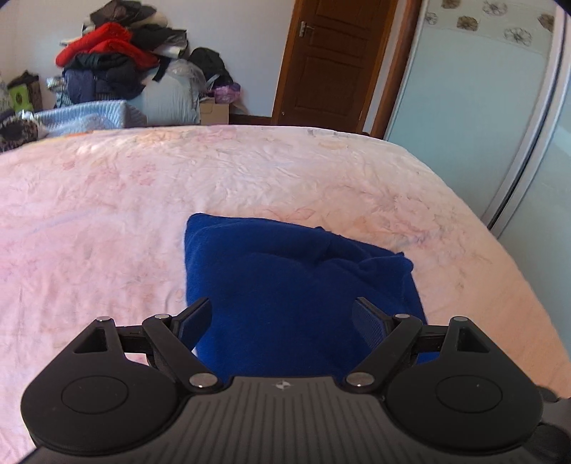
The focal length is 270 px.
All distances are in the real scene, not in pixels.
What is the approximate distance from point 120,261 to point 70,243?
0.272 feet

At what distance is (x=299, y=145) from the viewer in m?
0.539

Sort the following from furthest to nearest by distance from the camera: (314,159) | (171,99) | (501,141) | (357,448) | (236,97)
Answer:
(236,97) > (171,99) > (501,141) > (314,159) > (357,448)

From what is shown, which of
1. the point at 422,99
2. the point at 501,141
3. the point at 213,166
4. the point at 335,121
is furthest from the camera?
the point at 335,121

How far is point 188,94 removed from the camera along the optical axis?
1.513m

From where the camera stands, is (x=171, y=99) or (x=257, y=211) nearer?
(x=257, y=211)

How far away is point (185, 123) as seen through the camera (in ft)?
5.228

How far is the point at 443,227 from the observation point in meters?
0.397

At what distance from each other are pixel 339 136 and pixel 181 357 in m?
0.624

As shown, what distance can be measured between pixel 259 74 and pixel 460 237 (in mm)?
2093

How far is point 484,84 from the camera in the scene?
0.614 m

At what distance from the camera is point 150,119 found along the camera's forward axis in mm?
1462

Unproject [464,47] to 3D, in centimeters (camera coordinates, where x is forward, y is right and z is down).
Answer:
(64.2, 69.7, -71.8)

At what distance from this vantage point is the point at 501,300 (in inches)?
11.57

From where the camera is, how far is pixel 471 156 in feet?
2.445

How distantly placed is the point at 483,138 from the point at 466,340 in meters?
0.946

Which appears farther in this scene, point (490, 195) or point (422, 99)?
point (422, 99)

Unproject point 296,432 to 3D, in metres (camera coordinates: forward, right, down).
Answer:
(0.043, 0.003, 0.039)

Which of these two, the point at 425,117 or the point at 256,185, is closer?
the point at 256,185

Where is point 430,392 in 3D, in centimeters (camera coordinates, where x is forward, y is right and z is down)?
(4.9, 3.6, 3.8)

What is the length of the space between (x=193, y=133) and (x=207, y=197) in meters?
0.247

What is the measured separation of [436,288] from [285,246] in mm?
205

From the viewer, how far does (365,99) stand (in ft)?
7.120
